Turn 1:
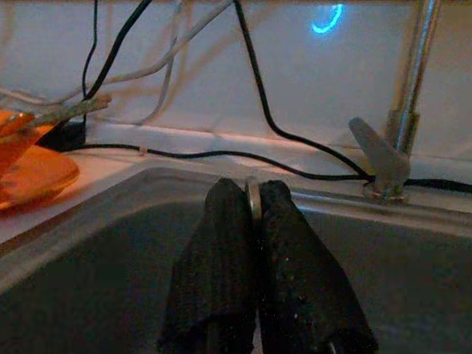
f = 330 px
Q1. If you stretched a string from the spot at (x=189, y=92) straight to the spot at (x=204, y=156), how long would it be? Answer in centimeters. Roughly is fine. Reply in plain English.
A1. Estimated: 8 centimetres.

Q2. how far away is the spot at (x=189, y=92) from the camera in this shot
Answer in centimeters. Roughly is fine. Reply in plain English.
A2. The depth is 41 centimetres.

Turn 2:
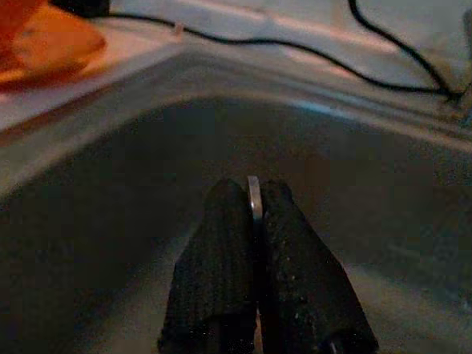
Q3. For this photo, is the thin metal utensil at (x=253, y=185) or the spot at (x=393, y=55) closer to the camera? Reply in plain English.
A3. the thin metal utensil at (x=253, y=185)

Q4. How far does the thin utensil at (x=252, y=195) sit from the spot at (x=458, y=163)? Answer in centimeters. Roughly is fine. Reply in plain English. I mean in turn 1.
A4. Approximately 37 centimetres.

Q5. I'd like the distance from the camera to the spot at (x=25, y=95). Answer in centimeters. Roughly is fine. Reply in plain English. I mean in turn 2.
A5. 20 centimetres, roughly.

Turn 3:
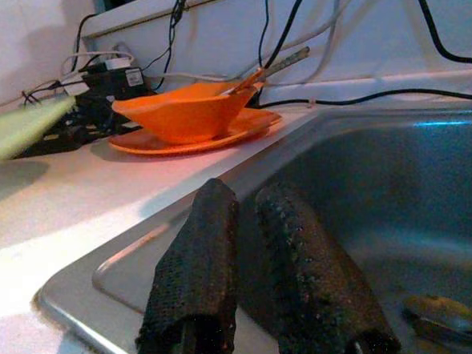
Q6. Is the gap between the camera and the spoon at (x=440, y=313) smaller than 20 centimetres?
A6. No

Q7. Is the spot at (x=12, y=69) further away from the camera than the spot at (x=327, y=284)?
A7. Yes

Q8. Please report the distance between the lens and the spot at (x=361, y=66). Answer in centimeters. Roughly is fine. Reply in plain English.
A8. Looks like 48 centimetres.

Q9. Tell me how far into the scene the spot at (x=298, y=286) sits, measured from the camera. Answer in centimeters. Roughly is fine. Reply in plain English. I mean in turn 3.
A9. Around 6 centimetres.

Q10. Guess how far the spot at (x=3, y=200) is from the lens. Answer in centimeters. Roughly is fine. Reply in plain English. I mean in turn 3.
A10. Its depth is about 32 centimetres.

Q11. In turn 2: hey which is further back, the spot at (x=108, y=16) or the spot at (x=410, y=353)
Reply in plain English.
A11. Farther: the spot at (x=108, y=16)

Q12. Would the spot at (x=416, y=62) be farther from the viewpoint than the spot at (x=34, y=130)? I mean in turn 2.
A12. Yes

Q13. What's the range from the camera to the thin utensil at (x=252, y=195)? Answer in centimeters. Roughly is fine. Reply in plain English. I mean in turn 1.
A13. It's about 9 centimetres away.

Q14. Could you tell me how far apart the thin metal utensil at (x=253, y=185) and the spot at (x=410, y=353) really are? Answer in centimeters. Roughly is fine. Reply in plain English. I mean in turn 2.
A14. It's about 32 centimetres.

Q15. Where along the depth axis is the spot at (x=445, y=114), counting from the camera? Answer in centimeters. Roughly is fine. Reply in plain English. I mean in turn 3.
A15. Its depth is about 37 centimetres.

